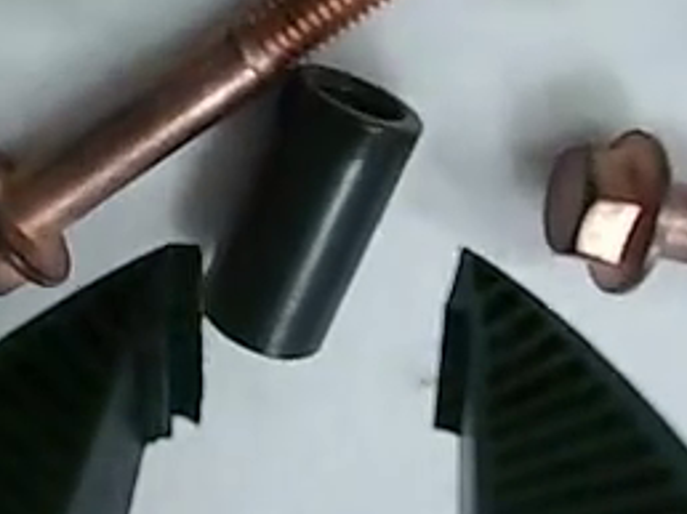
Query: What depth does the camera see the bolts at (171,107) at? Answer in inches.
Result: The bolts at (171,107) sits about 5.7 inches away.
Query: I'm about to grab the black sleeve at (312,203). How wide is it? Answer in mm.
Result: Roughly 16 millimeters.
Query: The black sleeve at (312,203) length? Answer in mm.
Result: It's 36 millimeters long.
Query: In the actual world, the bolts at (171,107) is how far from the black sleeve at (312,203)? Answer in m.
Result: I'd say 0.020 meters.
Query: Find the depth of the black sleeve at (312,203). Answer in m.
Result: Somewhere near 0.142 meters.
